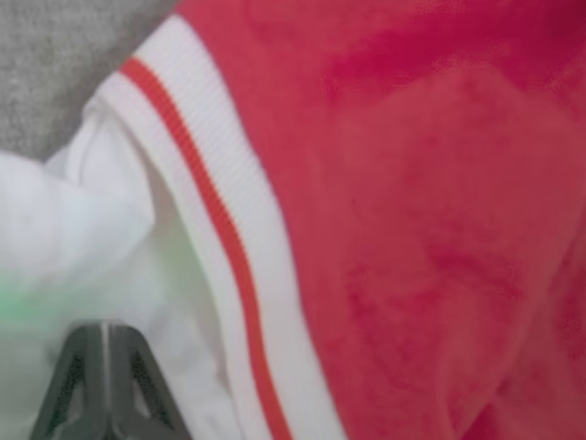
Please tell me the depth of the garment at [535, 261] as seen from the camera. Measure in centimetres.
It's about 13 centimetres away.
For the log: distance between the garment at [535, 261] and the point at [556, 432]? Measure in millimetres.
About 42 millimetres, straight-line.
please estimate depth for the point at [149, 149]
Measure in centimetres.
The point at [149, 149] sits about 9 centimetres away.
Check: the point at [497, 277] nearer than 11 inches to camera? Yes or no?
yes
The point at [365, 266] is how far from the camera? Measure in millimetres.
About 116 millimetres from the camera.
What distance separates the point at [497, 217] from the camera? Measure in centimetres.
The depth is 13 centimetres.
